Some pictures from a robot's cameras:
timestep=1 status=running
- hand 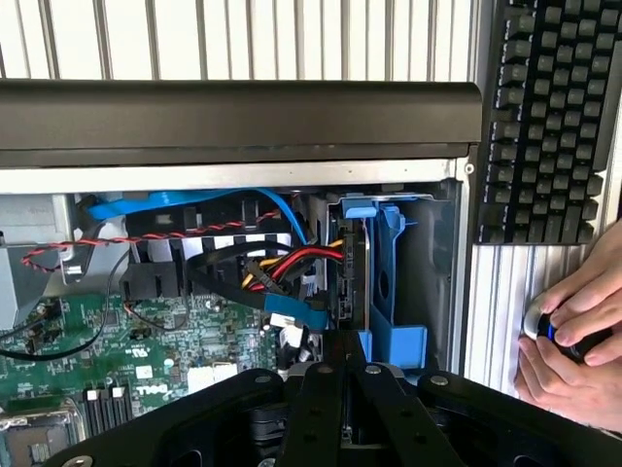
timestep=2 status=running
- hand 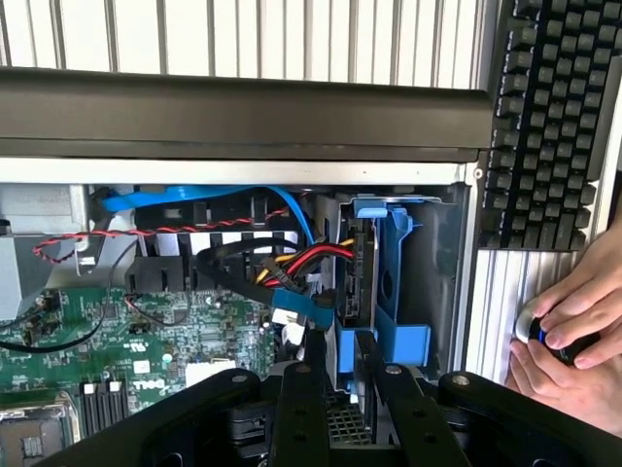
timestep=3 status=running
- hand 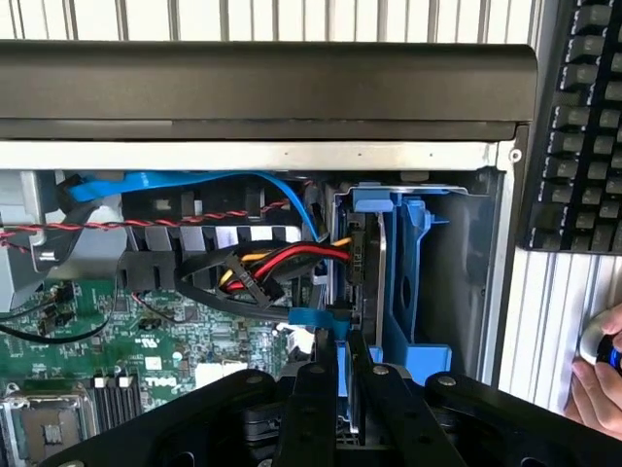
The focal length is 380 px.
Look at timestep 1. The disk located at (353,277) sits 202 mm from the camera.
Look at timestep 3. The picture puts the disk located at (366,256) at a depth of 174 mm.
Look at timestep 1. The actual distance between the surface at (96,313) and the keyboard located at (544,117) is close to 430 mm.
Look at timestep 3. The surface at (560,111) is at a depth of 282 mm.
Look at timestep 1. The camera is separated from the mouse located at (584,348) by 373 mm.
